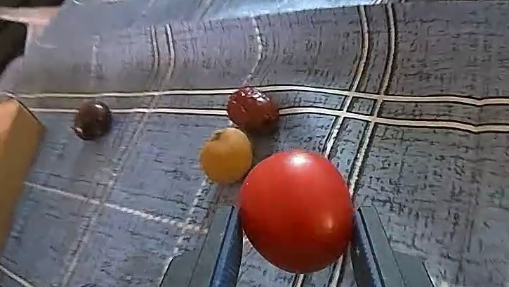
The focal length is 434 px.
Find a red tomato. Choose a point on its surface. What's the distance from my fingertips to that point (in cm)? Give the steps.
Where the fingertips would meet: pixel (296, 226), depth ≈ 12.9 cm
Red tomato: pixel (296, 211), depth ≈ 10.6 cm
Ahead = object depth - fingertip depth = 10.6 - 12.9 = -2.3 cm
Right of the fingertips ≈ 0.0 cm
Down from the fingertips ≈ -1.1 cm
Straight-line distance = √(ahead² + right² + down²) = √((-2.3)² + 0.0² + (-1.1)²) = 2.5 cm
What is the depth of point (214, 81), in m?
0.270
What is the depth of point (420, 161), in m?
0.180
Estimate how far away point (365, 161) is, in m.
0.189
